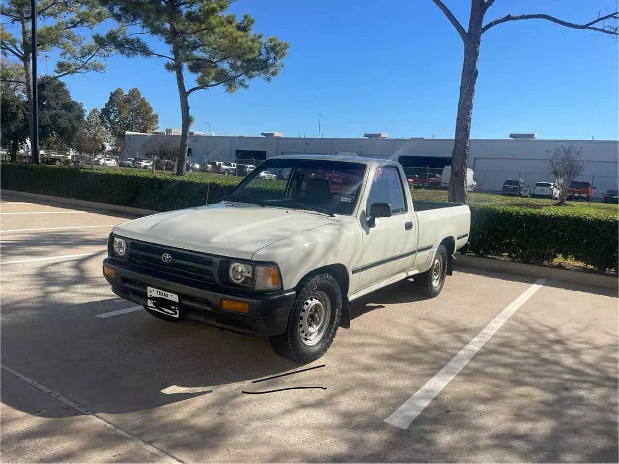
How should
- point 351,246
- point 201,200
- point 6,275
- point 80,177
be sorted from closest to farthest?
point 351,246 → point 6,275 → point 201,200 → point 80,177

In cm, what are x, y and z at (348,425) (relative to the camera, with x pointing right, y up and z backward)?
(27, -134, -324)

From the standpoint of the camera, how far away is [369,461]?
9.33ft

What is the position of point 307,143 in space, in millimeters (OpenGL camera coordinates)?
(-223, 8515, -44969)

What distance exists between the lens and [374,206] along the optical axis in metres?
4.53

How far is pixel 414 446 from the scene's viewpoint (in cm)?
303

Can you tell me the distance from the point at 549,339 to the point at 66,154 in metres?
46.2

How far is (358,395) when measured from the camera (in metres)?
3.69

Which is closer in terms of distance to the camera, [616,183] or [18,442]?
[18,442]

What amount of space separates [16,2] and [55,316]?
76.3 feet

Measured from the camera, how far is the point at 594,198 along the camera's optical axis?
32469 mm

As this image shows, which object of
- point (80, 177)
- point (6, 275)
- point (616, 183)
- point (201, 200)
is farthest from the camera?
point (616, 183)

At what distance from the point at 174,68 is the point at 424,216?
52.2 feet

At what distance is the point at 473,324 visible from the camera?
223 inches

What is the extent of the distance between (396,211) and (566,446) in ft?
9.35

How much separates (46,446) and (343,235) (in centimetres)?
267

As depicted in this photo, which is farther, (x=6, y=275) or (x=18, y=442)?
(x=6, y=275)

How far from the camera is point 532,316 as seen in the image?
6113mm

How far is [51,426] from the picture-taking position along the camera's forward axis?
3.02 metres

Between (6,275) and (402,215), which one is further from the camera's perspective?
(6,275)

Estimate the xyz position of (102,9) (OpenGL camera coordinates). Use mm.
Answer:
(-8578, 9274, -19453)

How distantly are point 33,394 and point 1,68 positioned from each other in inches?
1144

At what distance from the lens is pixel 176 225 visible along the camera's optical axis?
13.5 ft
